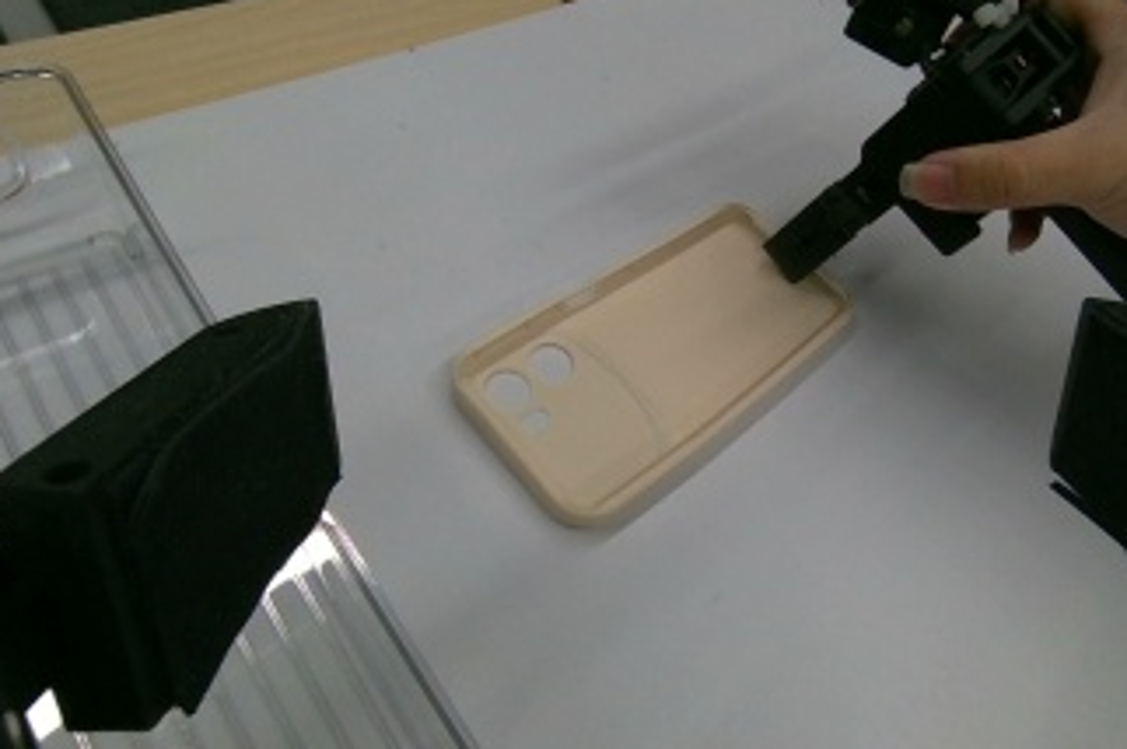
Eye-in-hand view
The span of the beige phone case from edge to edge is 8.4 centimetres.
